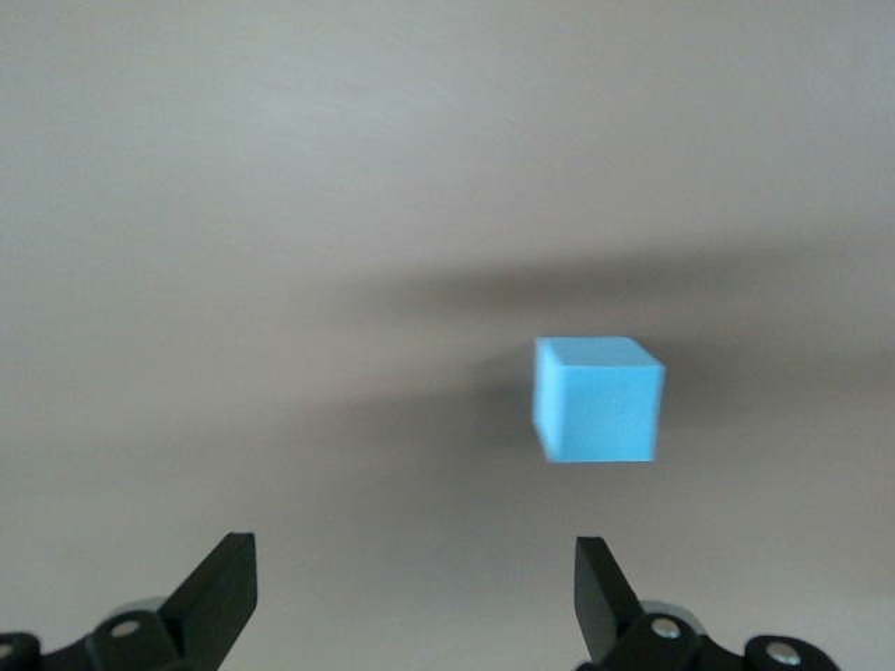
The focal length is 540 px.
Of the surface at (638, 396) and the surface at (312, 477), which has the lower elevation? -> The surface at (312, 477).
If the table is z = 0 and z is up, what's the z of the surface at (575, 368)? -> Roughly 2.8 inches.
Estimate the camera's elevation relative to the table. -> Roughly 12.5 inches.
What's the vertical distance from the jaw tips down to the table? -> Roughly 7.1 inches.
